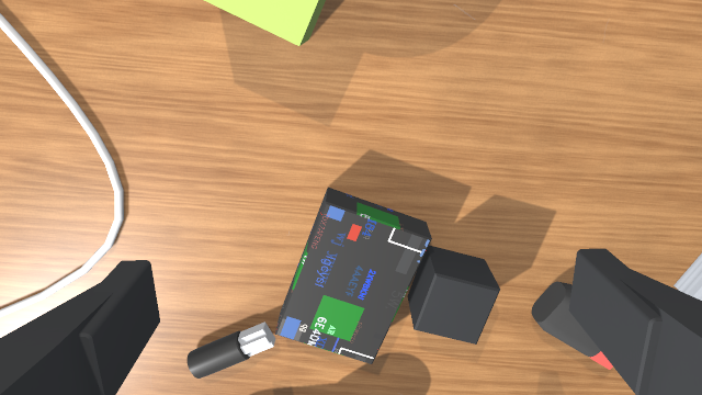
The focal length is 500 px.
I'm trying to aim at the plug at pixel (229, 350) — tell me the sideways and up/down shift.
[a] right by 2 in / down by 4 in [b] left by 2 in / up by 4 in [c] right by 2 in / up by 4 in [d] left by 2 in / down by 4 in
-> [d] left by 2 in / down by 4 in
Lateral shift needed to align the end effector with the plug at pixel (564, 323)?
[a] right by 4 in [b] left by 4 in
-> [a] right by 4 in
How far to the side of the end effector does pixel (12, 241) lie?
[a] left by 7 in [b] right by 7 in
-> [a] left by 7 in
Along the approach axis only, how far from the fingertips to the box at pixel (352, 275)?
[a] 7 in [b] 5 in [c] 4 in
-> [c] 4 in
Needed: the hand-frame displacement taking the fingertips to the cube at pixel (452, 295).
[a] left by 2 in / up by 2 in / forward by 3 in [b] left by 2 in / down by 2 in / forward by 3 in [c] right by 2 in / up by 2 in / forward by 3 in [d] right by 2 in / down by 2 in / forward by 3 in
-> [d] right by 2 in / down by 2 in / forward by 3 in
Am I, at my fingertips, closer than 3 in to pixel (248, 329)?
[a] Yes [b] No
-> [b] No
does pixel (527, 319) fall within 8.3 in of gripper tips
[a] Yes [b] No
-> [a] Yes
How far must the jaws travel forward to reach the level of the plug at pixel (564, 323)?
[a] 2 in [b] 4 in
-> [b] 4 in
